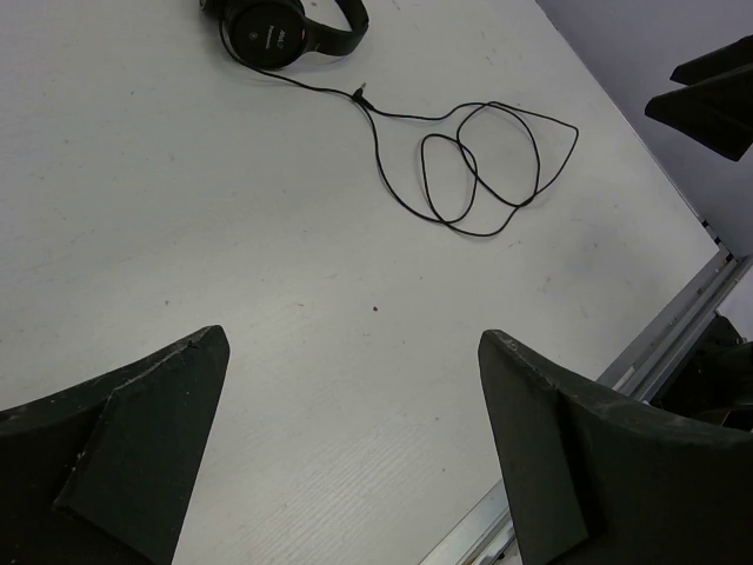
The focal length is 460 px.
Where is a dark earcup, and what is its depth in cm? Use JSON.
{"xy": [265, 28], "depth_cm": 37.9}
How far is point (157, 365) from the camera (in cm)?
10.8
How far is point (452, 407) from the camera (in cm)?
37.4
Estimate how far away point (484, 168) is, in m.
0.495
